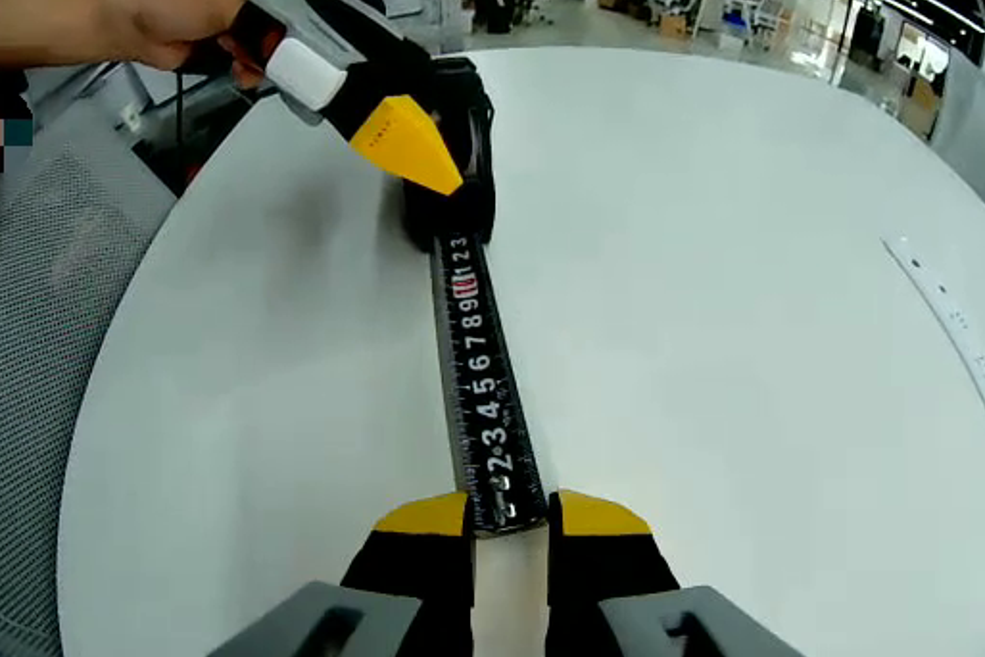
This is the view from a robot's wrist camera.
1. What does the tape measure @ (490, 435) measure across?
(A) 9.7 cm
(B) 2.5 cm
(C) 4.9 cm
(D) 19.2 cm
B
